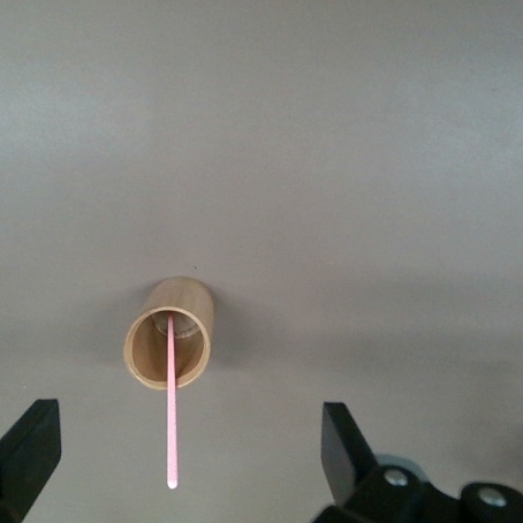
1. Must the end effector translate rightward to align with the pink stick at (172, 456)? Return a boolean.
false
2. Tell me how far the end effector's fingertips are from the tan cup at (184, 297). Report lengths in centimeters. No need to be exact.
28
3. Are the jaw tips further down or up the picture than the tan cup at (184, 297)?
down
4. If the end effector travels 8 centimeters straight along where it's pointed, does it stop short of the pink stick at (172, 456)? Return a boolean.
true
